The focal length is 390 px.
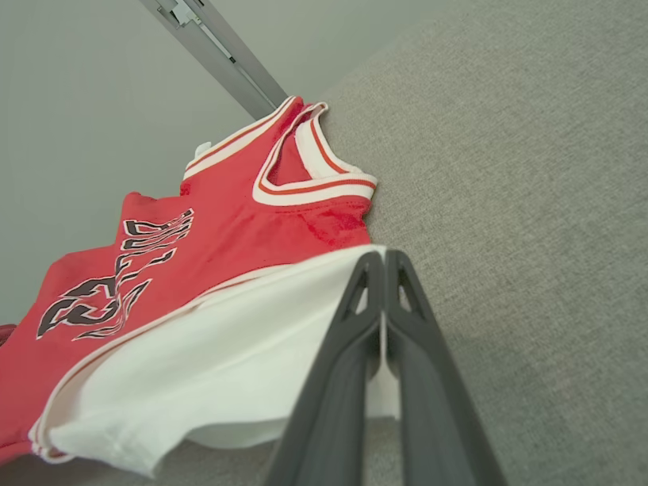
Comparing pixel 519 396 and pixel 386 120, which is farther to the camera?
pixel 386 120

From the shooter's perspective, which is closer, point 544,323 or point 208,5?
point 544,323

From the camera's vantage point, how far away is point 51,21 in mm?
540

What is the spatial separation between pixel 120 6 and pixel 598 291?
2.141 feet

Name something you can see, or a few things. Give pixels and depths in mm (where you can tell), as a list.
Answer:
- white sleeve [258, 360]
- metal rail [194, 22]: 567 mm
- garment [124, 280]: 271 mm

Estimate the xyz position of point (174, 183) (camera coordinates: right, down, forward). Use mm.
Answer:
(-267, -108, 731)

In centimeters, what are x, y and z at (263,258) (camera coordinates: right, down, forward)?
(-3.2, 0.9, 21.6)

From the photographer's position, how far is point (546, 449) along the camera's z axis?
0.111 metres

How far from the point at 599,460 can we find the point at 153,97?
27.24 inches

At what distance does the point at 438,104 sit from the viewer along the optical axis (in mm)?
236

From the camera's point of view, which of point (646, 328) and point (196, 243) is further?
point (196, 243)

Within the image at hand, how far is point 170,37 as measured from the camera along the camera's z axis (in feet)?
1.889

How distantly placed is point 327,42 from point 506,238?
1.806 feet

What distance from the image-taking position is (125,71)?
0.599 m

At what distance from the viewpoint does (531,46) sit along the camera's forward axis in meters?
0.215

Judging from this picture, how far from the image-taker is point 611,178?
14.1 centimetres

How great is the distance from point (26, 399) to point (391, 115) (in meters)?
0.276

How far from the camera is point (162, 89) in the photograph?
2.042 feet
